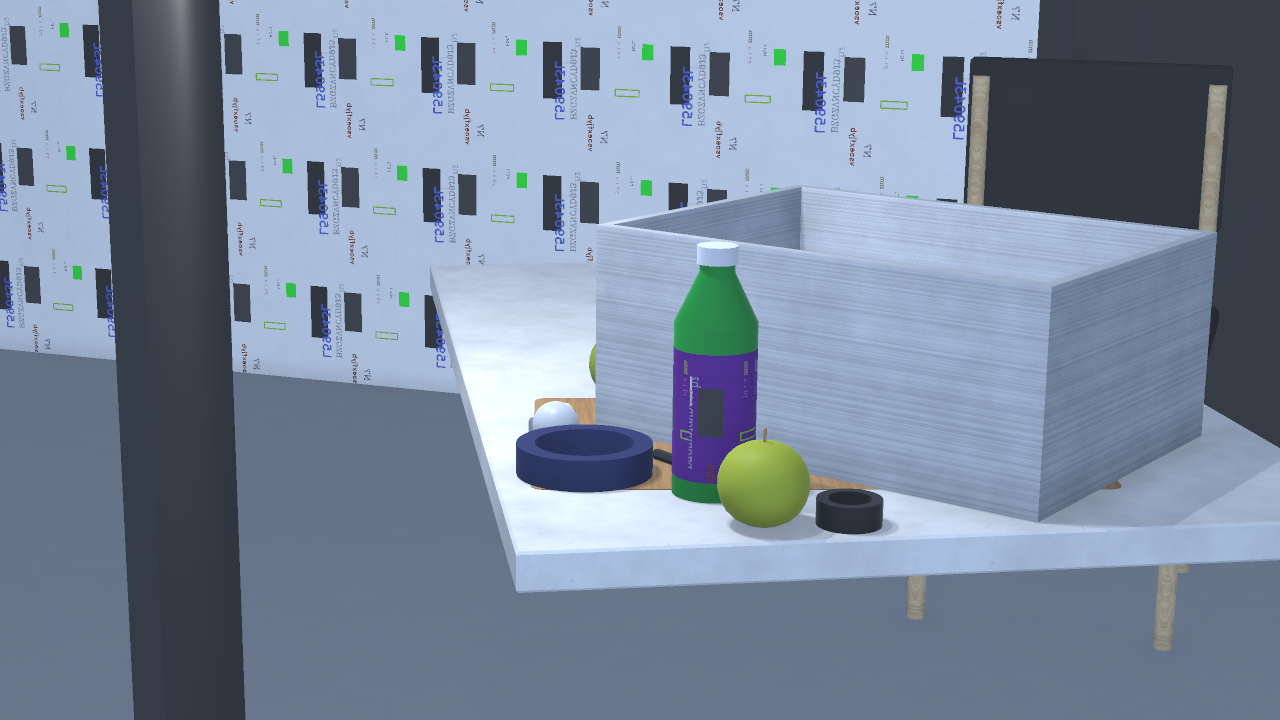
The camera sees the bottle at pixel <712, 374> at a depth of 1.43 metres.
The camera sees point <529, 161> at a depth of 4.35 metres.
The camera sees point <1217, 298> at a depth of 3.44 metres.
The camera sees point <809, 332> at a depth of 1.51 metres.
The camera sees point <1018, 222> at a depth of 1.71 metres.
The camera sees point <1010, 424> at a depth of 1.42 metres.
